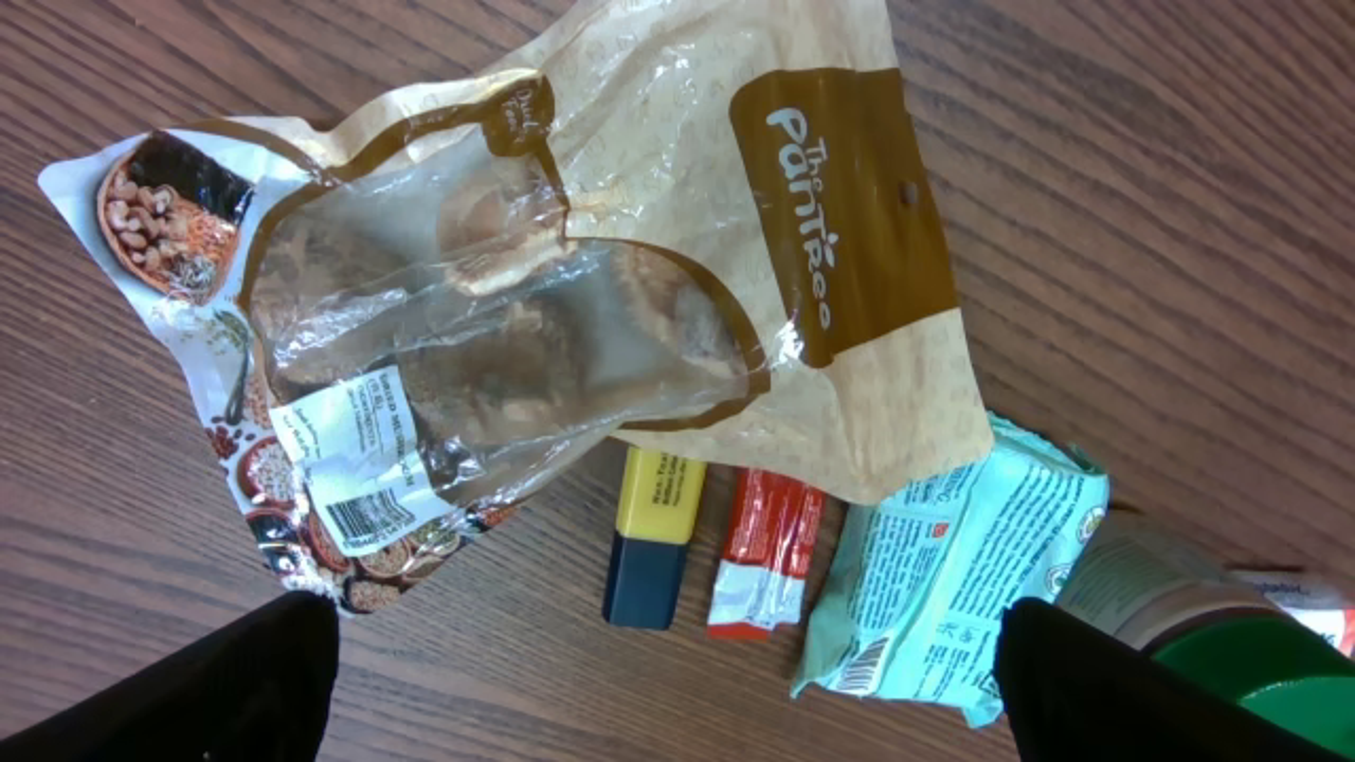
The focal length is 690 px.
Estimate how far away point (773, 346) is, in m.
0.166
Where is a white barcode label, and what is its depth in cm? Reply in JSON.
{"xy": [858, 674], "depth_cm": 23.4}
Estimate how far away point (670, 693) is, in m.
0.257
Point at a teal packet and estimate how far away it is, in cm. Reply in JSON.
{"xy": [970, 542], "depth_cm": 21.2}
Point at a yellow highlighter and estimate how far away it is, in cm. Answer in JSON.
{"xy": [661, 485], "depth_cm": 21.3}
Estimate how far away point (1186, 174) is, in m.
0.205
